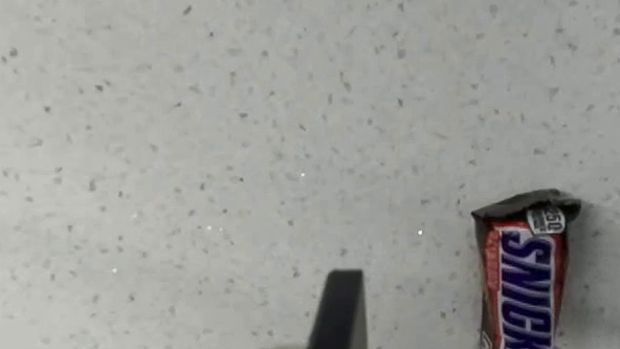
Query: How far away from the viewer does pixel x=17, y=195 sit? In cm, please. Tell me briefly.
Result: Depth: 30.4 centimetres.
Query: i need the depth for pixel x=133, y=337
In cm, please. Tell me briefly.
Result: About 31.4 centimetres from the camera.
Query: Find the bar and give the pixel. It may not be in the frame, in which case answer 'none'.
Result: x=525, y=323
